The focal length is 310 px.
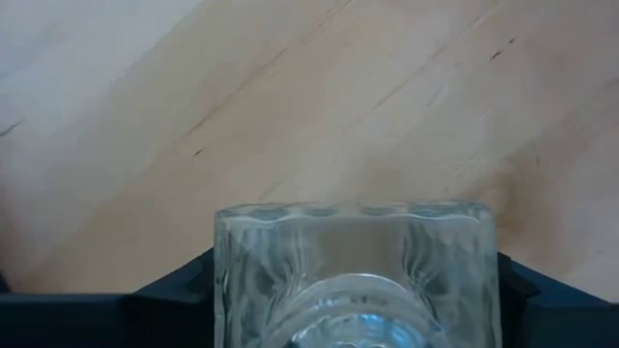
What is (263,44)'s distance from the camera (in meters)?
0.139

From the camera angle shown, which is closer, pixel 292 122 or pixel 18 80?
pixel 292 122

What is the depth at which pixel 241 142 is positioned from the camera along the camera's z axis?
139 millimetres

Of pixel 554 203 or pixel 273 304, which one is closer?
pixel 273 304

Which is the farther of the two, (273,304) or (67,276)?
(67,276)

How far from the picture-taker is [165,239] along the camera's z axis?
0.471ft

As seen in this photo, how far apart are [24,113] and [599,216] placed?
262mm

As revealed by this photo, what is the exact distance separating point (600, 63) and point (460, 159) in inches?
2.38

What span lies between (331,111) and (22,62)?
0.544 ft

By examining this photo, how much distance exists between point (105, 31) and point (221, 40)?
0.063m

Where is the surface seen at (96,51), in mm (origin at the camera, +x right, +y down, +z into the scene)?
(-108, -63, 154)

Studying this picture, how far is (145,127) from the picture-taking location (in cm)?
14.7

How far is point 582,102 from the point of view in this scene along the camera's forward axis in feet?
0.379

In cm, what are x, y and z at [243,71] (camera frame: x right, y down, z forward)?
(-3.1, -4.8, 14.0)

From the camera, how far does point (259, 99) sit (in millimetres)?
138

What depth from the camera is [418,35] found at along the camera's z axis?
0.128 m

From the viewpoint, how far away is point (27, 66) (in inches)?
6.37

